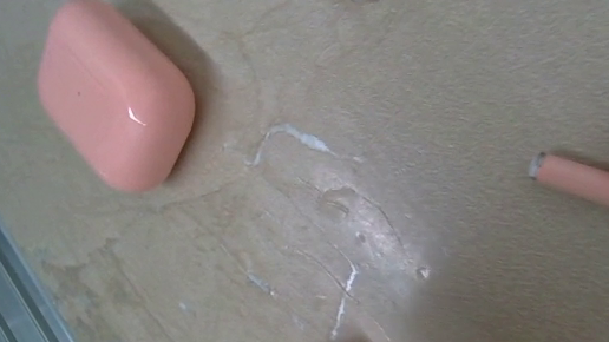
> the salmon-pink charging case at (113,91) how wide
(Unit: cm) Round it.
Approximately 6 centimeters.
